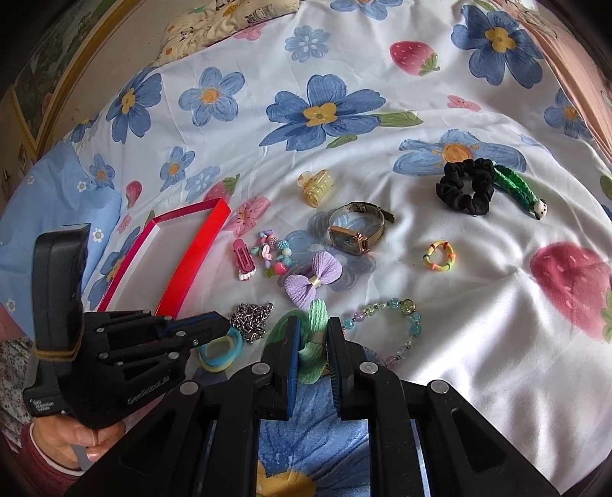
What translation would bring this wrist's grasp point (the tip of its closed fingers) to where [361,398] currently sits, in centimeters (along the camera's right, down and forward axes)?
(1.6, 0.8, -6.3)

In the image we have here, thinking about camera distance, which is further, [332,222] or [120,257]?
[120,257]

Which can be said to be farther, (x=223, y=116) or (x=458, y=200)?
(x=223, y=116)

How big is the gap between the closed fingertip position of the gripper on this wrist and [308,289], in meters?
0.058

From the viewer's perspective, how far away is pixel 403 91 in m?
0.380

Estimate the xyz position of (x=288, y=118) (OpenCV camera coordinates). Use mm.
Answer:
(-52, -330, 471)

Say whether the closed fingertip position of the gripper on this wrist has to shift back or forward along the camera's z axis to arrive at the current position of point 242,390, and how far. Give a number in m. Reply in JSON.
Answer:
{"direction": "back", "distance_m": 0.065}

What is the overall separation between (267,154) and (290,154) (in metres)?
0.070

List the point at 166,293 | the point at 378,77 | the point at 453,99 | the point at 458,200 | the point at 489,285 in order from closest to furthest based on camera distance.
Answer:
the point at 489,285 → the point at 458,200 → the point at 166,293 → the point at 453,99 → the point at 378,77

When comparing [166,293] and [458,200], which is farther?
[166,293]

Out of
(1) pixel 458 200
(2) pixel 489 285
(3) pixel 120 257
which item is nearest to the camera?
(2) pixel 489 285

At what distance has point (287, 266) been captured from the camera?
0.228m

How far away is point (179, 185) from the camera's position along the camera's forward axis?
0.515m

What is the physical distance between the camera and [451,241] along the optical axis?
17.0 centimetres

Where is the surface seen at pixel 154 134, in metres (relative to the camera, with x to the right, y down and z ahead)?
(-0.454, -0.369, 0.496)

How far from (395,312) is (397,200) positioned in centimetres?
12.2

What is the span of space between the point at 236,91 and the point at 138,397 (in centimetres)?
61.7

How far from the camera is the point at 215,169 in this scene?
48.3 centimetres

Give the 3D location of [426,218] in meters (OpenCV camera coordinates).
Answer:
(0.106, -0.040, 0.195)

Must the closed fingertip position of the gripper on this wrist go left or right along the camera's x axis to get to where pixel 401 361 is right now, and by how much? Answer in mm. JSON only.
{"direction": "right", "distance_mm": 53}

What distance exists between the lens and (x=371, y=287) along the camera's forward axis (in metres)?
0.174

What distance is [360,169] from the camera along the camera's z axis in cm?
27.6

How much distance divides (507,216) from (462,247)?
0.216ft

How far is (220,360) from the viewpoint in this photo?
0.170 metres

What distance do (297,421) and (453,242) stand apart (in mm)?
174

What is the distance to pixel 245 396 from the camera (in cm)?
6.1

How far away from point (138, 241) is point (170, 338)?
13.32 inches
